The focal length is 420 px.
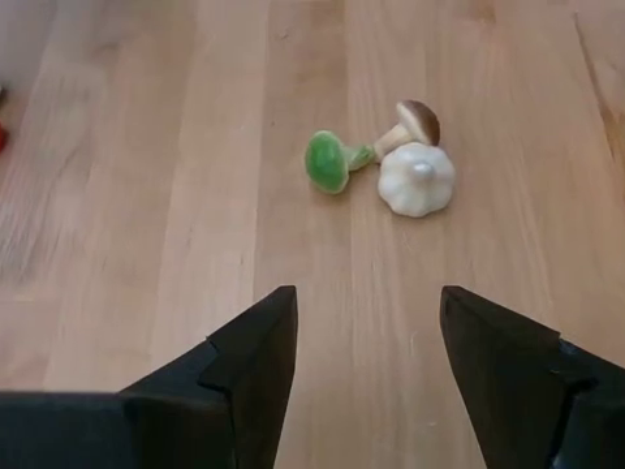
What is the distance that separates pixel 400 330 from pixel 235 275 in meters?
0.08

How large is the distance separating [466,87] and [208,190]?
0.16 meters

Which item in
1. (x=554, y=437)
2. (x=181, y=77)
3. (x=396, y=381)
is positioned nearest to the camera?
(x=554, y=437)

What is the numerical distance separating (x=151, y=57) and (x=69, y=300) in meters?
0.15

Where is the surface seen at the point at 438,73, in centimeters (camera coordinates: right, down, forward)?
(7.4, -9.4, 24.3)

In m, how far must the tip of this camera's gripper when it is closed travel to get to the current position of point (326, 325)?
0.09

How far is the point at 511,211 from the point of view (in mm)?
208

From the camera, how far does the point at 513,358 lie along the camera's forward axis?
71 millimetres

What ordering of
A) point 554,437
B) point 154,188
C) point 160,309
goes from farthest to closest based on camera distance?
point 154,188, point 160,309, point 554,437

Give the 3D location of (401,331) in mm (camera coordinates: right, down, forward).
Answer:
(41, 44, 191)

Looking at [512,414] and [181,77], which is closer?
[512,414]

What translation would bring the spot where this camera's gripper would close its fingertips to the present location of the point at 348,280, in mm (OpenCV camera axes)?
(2, 2, 93)

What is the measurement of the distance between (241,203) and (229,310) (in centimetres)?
5.6

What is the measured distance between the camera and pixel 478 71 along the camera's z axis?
242mm

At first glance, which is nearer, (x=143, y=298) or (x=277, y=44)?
(x=143, y=298)

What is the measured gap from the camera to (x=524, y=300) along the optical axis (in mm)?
191

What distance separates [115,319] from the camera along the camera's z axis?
0.668 feet

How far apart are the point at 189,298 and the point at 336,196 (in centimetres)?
8.9

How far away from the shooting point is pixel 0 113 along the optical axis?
0.26 metres

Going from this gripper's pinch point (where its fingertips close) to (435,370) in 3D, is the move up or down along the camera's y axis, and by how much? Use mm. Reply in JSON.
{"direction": "down", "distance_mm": 40}

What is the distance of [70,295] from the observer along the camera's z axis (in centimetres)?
21.0

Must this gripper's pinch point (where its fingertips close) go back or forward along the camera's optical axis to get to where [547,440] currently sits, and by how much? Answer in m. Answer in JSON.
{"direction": "back", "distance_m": 0.047}

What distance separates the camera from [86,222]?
0.737 ft

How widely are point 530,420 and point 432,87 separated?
0.21m

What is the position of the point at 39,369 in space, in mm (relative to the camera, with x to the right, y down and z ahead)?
(-125, 62, 198)

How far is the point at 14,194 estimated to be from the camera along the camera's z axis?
0.768 ft

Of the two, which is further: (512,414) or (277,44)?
(277,44)
